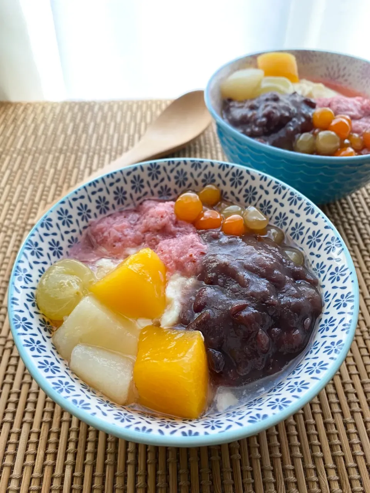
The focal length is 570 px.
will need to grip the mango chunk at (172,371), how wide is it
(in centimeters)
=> 3.5 cm
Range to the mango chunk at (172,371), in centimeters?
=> 20.5 cm
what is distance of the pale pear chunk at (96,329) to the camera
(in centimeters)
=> 22.6 cm
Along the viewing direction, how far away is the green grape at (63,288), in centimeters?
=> 23.3 cm
